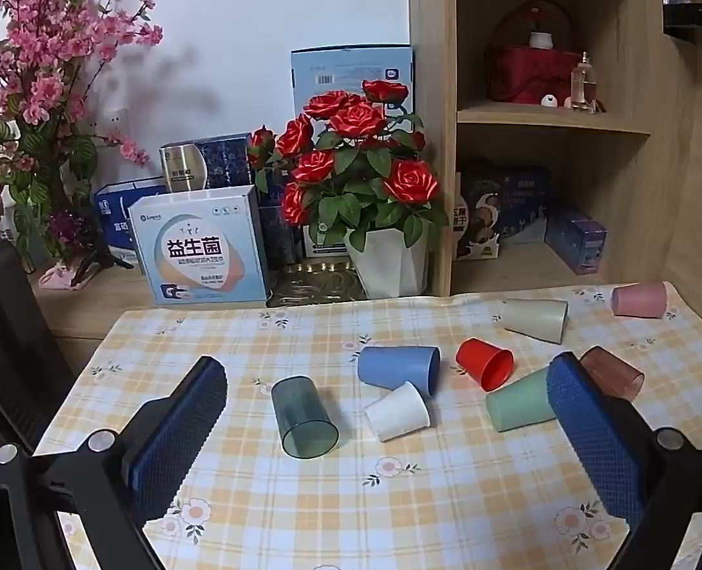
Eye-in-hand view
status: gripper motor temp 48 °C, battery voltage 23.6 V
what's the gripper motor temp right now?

The gripper motor is at 48 °C.

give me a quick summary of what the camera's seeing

A gripper is over a checked tablecloth scattered with tipped-over cups in various colours, with flowers, boxes and wooden shelving behind.

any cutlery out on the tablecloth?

No, none visible.

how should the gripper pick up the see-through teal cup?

Gently by its sides, with light pressure.

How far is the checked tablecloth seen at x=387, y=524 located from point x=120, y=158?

43.3 inches

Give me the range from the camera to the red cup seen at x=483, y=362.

20.6 inches

